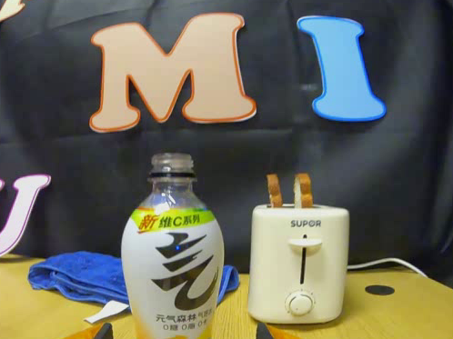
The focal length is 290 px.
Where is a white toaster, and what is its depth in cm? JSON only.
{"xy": [296, 234], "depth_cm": 35.2}
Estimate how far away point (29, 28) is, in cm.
70.2
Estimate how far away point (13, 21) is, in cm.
71.6
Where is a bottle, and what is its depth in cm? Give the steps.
Location: (172, 236)
Edge pixels: (125, 282), (220, 282)
Size in pixels = 220 − 125 = 95 px
Real size ≈ 5.9 cm
Distance = focal length × real size / size in pixels = 290 × 5.9 / 95 = 18.0 cm
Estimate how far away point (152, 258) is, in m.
0.164
